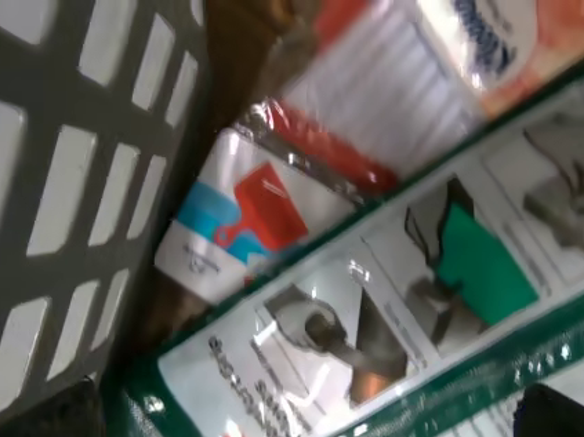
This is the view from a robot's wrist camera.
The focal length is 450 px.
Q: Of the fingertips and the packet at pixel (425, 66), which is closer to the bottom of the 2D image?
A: The fingertips
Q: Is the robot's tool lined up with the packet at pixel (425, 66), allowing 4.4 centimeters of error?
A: No
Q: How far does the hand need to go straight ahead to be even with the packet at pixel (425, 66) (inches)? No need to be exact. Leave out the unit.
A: 4
